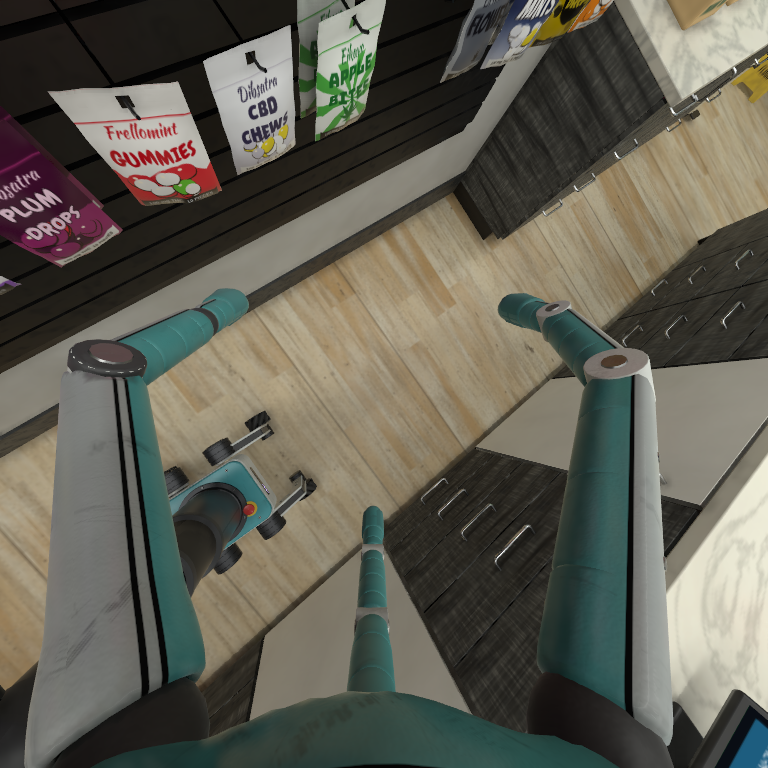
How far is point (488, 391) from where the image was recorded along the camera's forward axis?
1643 mm

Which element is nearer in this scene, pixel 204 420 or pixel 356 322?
pixel 204 420

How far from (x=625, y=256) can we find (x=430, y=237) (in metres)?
1.411

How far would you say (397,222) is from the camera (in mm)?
1533

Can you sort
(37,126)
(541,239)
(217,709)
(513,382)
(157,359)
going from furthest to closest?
1. (541,239)
2. (513,382)
3. (217,709)
4. (37,126)
5. (157,359)

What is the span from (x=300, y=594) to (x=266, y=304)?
1341mm

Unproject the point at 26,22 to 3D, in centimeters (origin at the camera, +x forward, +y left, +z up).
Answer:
(31.1, 37.9, 38.3)

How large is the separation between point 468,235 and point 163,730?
6.337ft

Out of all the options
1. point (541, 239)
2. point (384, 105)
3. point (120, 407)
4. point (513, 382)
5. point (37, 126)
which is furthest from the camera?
point (541, 239)

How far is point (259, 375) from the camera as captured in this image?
53.08 inches

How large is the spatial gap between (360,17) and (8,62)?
1.294ft

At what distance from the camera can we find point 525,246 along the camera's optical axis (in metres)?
1.768

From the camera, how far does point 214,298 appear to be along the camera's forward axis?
134mm

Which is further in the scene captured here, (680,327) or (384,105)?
(680,327)

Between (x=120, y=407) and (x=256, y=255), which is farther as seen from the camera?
(x=256, y=255)

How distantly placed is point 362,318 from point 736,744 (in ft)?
4.951

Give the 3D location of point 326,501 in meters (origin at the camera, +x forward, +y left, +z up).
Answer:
(1.388, 0.272, -0.555)

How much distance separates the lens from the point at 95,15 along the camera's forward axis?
32.8 cm

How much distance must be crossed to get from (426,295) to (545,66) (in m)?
0.908

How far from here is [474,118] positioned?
3.623 feet

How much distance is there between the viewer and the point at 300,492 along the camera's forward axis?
1122 millimetres

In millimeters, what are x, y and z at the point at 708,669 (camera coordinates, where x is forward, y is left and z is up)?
(551, -609, -536)

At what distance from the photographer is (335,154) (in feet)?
2.529
